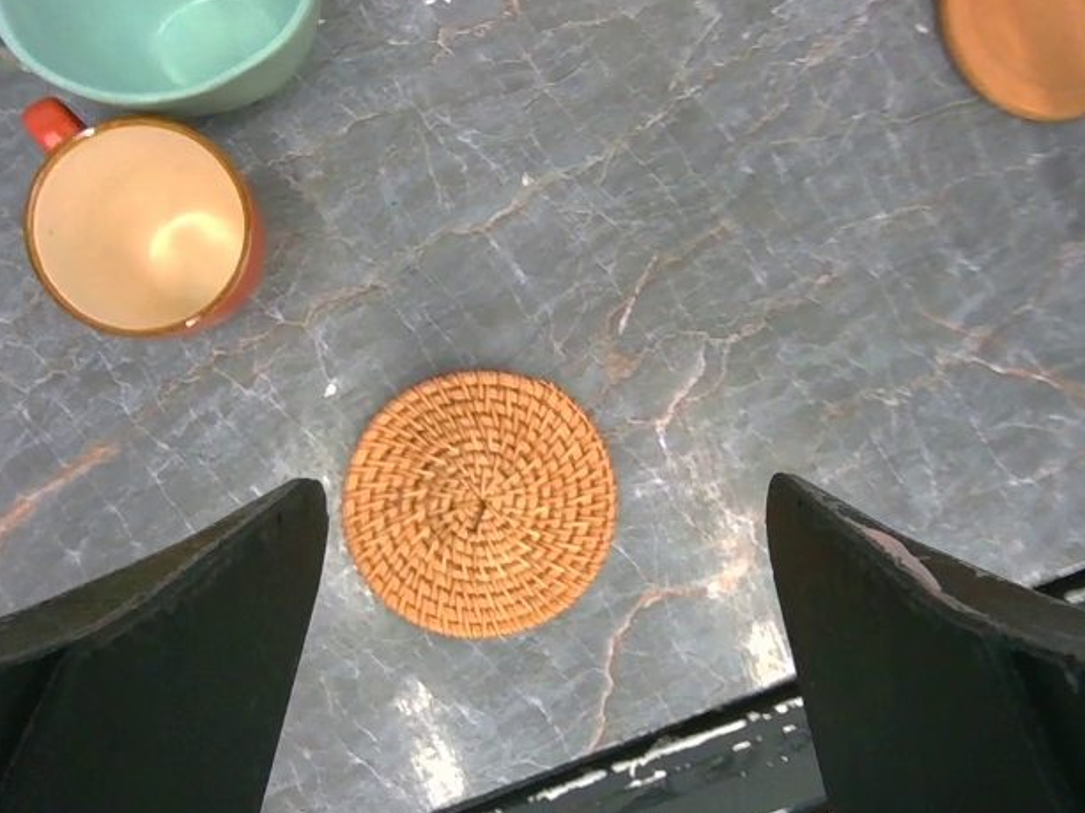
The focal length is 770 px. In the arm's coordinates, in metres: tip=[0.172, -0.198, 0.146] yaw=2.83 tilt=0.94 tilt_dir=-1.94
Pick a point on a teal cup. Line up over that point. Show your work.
Teal cup: at (183, 43)
Going straight down, the gripper lands at: (514, 470)
Error right in the image ≈ -0.118 m
Error up in the image ≈ 0.152 m
Image right, in the arm's axes = (cos(yaw), sin(yaw)) = (cos(2.83), sin(2.83)) = (-0.952, 0.307)
Image up, in the arm's axes = (-sin(yaw), cos(yaw)) = (-0.307, -0.952)
Move = error right × image right + error up × image up = -0.118 × (-0.952, 0.307) + 0.152 × (-0.307, -0.952) = (0.066, -0.181) m
Target = tip + move = (0.172, -0.198) + (0.066, -0.181) = (0.238, -0.379) m
Distance to move = √(0.066² + (-0.181)²) = 0.193 m
Lined up before the move (within 0.02 m)? 0.193 ≥ 0.02, so no
